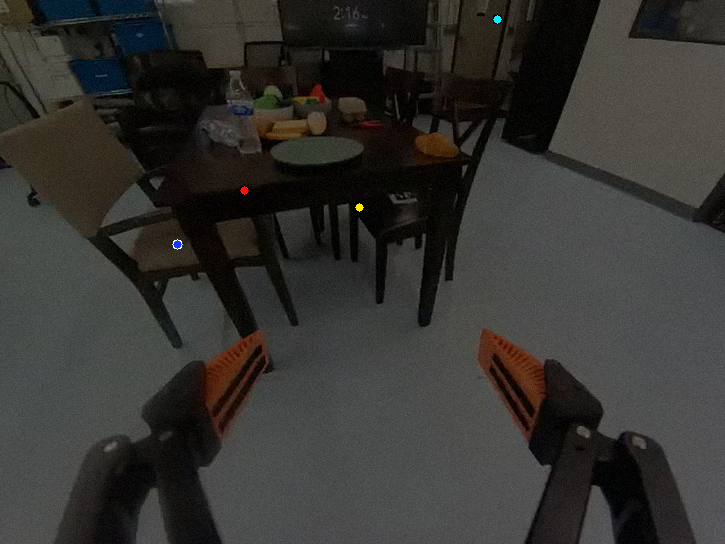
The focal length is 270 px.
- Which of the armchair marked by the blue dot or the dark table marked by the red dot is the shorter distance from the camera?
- The dark table
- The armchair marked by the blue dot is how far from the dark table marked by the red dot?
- 54.2 cm
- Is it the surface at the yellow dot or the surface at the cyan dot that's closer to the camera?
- The surface at the yellow dot
